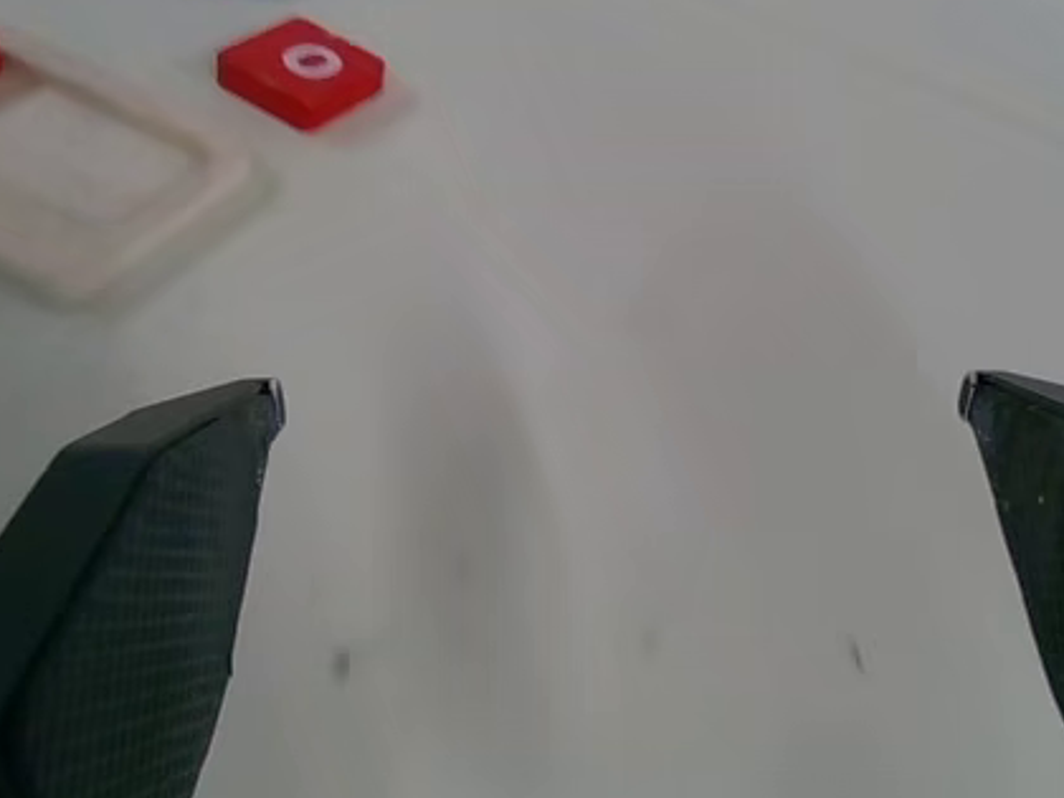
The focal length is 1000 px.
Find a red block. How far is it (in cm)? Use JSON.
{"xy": [297, 69], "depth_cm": 27.7}
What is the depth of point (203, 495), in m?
0.08
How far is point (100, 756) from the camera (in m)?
0.06
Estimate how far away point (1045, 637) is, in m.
0.09
